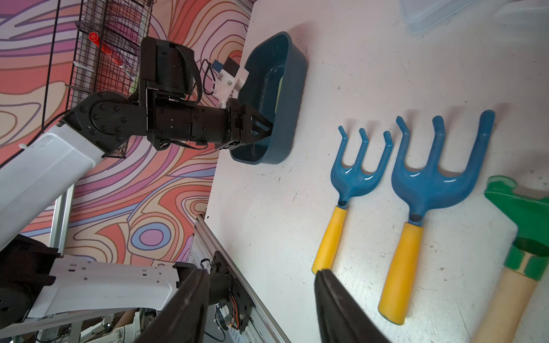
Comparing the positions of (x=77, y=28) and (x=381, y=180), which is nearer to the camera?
(x=381, y=180)

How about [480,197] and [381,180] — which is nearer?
[480,197]

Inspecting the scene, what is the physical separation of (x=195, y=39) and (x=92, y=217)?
0.578m

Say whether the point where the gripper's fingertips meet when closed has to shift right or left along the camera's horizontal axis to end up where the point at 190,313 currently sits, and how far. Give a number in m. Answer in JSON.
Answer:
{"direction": "left", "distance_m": 0.026}

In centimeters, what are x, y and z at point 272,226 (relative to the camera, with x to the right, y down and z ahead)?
(1.6, 10.9, 40.4)

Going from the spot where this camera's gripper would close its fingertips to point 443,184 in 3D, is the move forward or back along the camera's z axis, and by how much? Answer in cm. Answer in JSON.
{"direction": "forward", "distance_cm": 10.5}

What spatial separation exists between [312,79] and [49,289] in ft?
1.726

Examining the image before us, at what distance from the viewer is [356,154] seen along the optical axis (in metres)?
0.289

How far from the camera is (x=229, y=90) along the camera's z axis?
1.117 ft

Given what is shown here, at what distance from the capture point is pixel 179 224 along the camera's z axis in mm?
691

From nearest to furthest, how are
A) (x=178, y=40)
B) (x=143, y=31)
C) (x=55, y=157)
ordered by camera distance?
(x=55, y=157)
(x=143, y=31)
(x=178, y=40)

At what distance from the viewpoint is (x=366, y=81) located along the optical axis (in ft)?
0.970

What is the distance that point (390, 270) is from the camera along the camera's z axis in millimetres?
217

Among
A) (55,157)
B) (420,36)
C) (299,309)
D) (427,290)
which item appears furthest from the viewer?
(299,309)

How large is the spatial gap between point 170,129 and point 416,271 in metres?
0.357

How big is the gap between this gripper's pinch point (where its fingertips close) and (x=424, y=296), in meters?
0.218

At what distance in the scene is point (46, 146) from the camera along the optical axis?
0.719ft

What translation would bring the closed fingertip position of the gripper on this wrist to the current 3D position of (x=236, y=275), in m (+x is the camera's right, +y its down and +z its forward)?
(-0.071, 0.188, 0.377)

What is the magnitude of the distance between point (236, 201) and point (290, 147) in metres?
0.226

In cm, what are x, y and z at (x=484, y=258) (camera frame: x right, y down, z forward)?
(20.4, 7.6, 17.9)

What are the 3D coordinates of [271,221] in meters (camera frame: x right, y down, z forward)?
(0.013, 0.101, 0.410)

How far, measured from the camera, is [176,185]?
2.162ft

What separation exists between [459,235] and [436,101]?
14.1 centimetres

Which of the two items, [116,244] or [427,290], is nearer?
[427,290]

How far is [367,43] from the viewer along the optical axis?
0.995ft

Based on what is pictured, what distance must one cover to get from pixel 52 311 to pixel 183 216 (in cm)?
41.6

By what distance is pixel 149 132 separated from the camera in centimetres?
27.2
